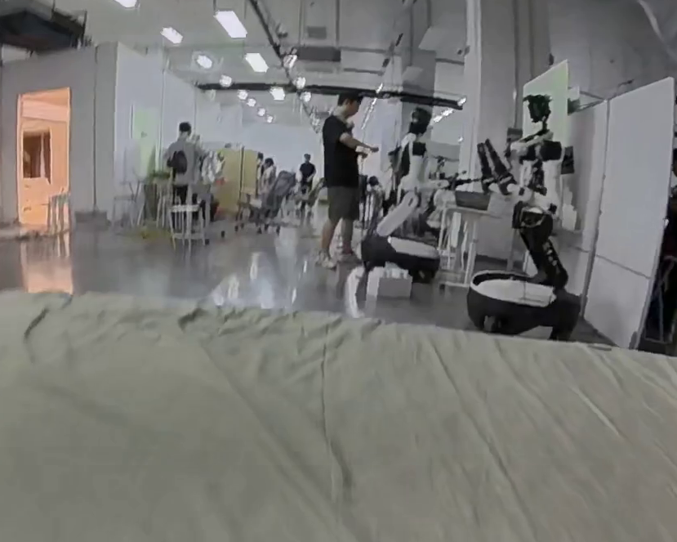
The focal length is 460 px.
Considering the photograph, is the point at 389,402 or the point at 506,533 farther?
the point at 389,402

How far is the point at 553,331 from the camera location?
2722mm

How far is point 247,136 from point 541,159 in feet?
17.938

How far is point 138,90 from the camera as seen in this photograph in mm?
6782

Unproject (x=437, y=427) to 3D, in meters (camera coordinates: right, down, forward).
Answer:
(0.138, 0.201, 0.594)

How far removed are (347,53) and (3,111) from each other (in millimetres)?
5739

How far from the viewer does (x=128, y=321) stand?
0.856 m

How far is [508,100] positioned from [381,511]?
245.63 inches

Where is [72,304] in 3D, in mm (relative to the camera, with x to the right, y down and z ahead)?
(-605, 61, 944)

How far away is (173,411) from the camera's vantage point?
1.745 feet

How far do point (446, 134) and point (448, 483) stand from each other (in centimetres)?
743.1

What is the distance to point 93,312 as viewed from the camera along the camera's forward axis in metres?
0.892

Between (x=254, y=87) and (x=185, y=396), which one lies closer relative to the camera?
(x=185, y=396)

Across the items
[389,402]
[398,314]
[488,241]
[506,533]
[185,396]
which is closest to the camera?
[506,533]

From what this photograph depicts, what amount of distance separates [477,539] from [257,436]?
10.55 inches

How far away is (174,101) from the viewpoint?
731.8 centimetres

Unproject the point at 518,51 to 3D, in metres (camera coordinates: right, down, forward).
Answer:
(2.480, -2.937, 5.640)

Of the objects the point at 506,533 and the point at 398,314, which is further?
the point at 398,314

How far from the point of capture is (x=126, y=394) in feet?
1.832

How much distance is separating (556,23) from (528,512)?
748.7 cm

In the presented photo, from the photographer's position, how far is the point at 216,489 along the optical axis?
39.8 cm

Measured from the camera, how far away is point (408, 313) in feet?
10.343

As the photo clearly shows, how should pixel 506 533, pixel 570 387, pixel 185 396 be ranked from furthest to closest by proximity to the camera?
pixel 570 387, pixel 185 396, pixel 506 533
